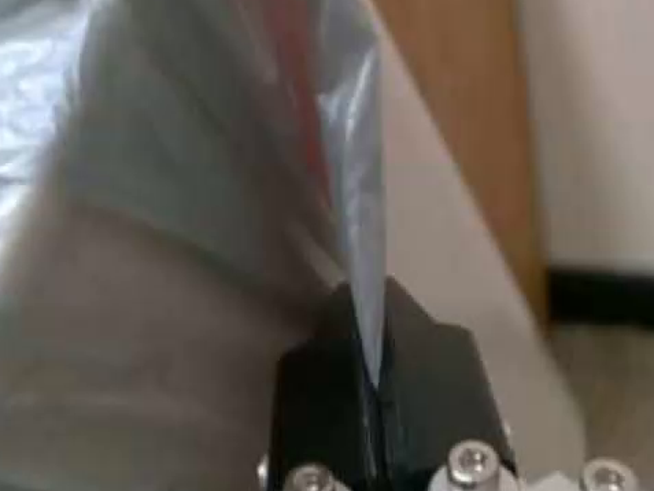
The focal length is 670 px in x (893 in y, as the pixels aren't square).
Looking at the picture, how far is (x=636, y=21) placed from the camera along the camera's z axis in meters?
0.519

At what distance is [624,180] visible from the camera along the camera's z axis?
0.579 meters

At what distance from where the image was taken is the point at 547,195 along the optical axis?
62.4 centimetres

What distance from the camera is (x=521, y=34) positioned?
56.6cm

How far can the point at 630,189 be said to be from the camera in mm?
581

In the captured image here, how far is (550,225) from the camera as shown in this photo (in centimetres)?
63.5

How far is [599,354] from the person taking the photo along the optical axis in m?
0.622

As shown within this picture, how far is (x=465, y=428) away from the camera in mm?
98

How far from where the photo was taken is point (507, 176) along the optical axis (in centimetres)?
55.6

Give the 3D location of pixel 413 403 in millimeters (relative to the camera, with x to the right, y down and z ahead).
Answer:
(13, 18, 103)

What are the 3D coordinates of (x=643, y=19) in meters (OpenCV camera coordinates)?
(0.248, -0.133, 0.516)

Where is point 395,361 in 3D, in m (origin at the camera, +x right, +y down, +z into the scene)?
(0.011, 0.015, 0.112)
